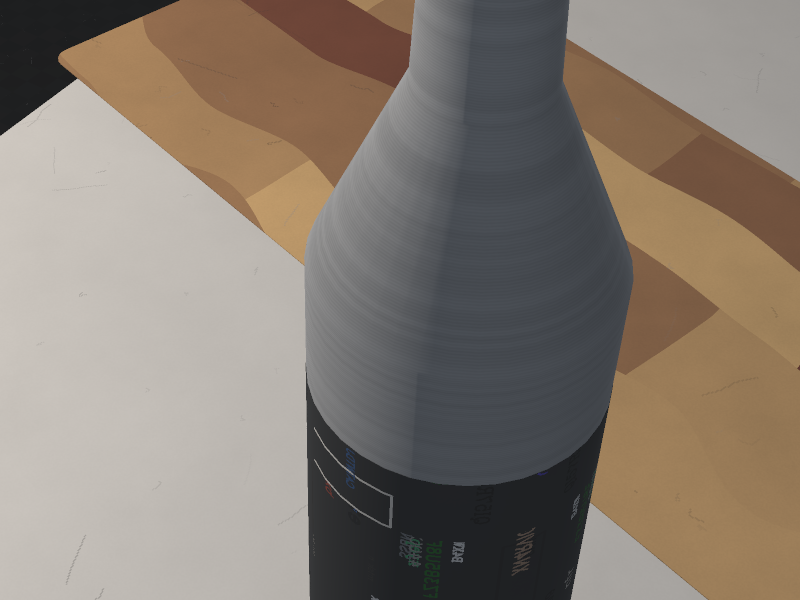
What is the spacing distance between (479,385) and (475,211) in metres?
0.039

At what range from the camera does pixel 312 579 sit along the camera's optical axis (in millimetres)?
417

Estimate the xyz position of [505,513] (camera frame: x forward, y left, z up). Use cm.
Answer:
(35.2, -2.5, -5.0)

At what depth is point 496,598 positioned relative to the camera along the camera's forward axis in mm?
377

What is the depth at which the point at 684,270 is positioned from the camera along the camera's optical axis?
616mm

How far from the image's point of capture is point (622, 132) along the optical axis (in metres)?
0.680

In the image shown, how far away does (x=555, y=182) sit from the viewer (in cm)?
30.7

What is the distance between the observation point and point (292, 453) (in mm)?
540

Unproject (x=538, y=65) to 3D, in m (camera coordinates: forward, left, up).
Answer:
(0.291, -0.027, 0.046)

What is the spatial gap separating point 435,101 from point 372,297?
46 mm

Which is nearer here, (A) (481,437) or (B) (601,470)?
(A) (481,437)

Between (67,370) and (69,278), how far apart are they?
0.051m

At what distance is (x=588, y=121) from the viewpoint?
685 mm

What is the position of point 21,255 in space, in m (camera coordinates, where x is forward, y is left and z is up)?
(0.610, 0.155, 0.018)

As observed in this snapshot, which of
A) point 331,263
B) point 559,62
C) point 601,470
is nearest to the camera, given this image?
point 559,62

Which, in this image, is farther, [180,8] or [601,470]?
[180,8]

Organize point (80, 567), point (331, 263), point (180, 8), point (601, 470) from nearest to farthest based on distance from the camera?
point (331, 263) < point (80, 567) < point (601, 470) < point (180, 8)

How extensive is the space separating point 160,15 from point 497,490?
0.454 metres

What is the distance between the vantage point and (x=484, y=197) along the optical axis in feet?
0.991

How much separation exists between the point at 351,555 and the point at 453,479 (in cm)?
5.1

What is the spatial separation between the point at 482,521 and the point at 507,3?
0.131m

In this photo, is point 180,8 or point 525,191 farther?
point 180,8

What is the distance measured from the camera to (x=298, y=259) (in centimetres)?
61.3
